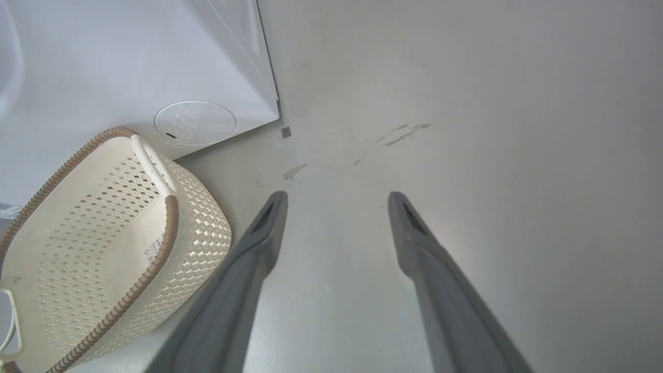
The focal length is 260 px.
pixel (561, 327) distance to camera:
323 mm
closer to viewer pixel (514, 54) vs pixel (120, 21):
pixel (120, 21)
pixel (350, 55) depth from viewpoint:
501 mm
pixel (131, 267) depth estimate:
463 mm
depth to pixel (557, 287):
338 mm
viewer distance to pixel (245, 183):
486 mm
